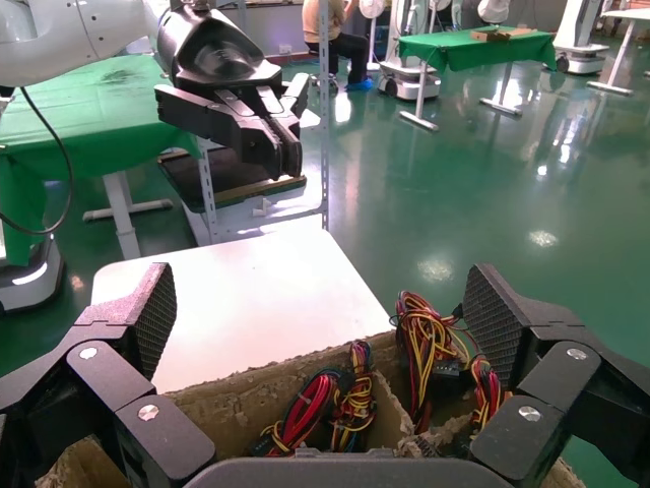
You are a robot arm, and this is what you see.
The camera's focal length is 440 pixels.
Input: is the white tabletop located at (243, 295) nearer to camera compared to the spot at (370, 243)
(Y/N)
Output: Y.
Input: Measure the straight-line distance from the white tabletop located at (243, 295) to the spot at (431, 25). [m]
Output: 4.358 metres.
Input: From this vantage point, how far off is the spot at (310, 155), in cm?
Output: 334.1 centimetres.
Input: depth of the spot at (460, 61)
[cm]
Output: 339.0 centimetres.
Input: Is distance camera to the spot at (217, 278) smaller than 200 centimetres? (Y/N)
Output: Y.
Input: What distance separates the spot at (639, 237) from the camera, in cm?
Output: 243.7 centimetres.
